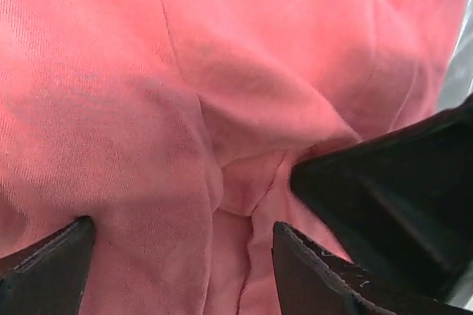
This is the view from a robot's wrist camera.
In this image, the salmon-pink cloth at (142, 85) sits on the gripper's left.
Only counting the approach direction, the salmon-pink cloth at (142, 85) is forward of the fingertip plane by 1.2 in.
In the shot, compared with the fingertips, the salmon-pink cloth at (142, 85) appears higher.
